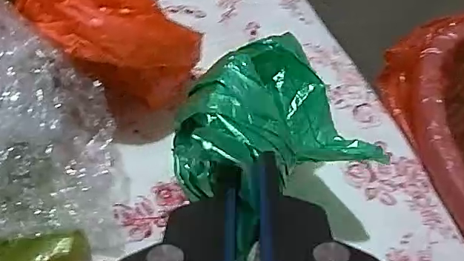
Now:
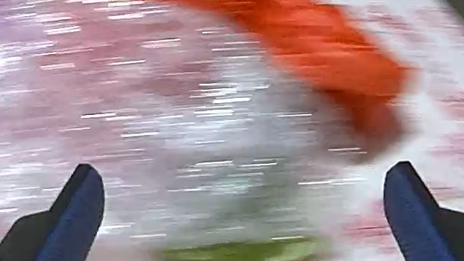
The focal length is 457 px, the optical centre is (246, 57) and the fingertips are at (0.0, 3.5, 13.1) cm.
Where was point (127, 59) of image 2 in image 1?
out of view
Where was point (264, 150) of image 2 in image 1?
[14, 135]
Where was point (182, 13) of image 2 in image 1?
out of view
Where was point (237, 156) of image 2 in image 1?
out of view
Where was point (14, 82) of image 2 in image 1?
out of view
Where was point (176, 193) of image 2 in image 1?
out of view
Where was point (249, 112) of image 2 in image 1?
out of view
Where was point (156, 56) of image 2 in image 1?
out of view
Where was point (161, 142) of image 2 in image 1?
out of view
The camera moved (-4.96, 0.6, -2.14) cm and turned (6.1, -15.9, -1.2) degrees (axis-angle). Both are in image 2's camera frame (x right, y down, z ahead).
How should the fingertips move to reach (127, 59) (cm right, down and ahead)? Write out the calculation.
Same point in image 1: out of view, so can't triangulate
Depth by eye ≈ 18.8 cm
Right of the camera = (x − centre x) × depth ÷ focal length = (127 − 246) × 18.8 ÷ 457 = -4.9 cm
Down from the camera = (y − centre y) × depth ÷ focal length = (59 − 57) × 18.8 ÷ 457 = 0.1 cm
From the fingertips = (right, down, depth) − fingertips = (-4.9, 0.1, 18.8) − (0.0, 3.5, 13.1) = (-4.9, -3.4, 5.7) cm
Would closing now pinch that exact spot? no
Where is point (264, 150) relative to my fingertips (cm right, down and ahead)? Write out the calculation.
Same point in image 1: (14, 135)
Lens distortion: too large to triangulate
Depth by eye ≈ 18.3 cm
Right of the camera = (x − centre x) × depth ÷ focal length = (264 − 246) × 18.3 ÷ 457 = 0.7 cm
Down from the camera = (y − centre y) × depth ÷ focal length = (150 − 57) × 18.3 ÷ 457 = 3.7 cm
From the fingertips = (right, down, depth) − fingertips = (0.7, 3.7, 18.3) − (0.0, 3.5, 13.1) = (0.7, 0.2, 5.2) cm
Would closing now pinch that exact spot? no
